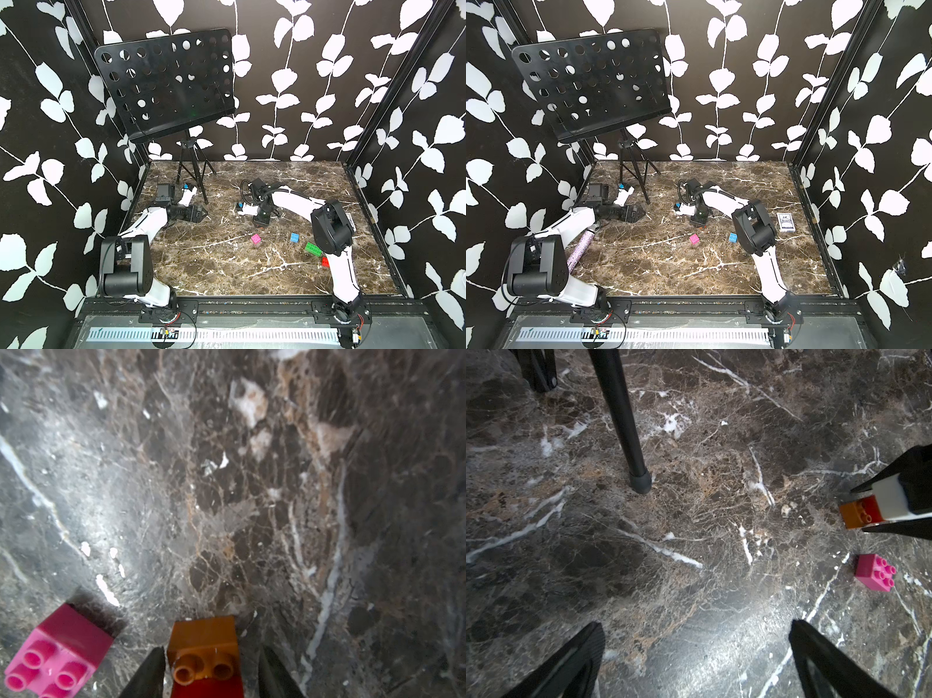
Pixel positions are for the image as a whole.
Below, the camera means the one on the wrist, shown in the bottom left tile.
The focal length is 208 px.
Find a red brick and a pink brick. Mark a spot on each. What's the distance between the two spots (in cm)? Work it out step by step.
Red brick: pixel (206, 697), depth ~ 8.6 cm
Pink brick: pixel (58, 659), depth ~ 9.3 cm
Offset across the image ~ 6.7 cm
Depth offset = 9.3 - 8.6 = 0.7 cm
Straight-line distance = sqrt(offset across the image**2 + depth offset**2) = sqrt(6.7**2 + 0.7**2) = 6.7 cm
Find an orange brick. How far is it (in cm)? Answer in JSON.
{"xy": [203, 637], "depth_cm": 9.5}
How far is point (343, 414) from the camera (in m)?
0.08
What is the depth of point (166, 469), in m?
0.09
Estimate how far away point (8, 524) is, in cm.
9.7
